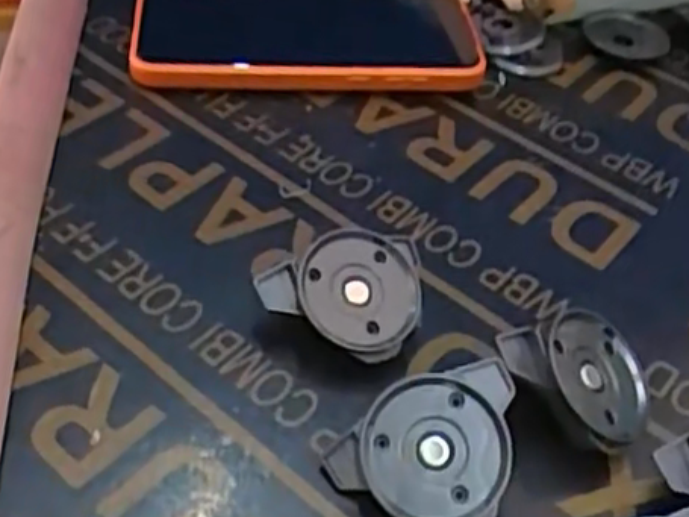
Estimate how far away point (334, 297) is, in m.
0.306
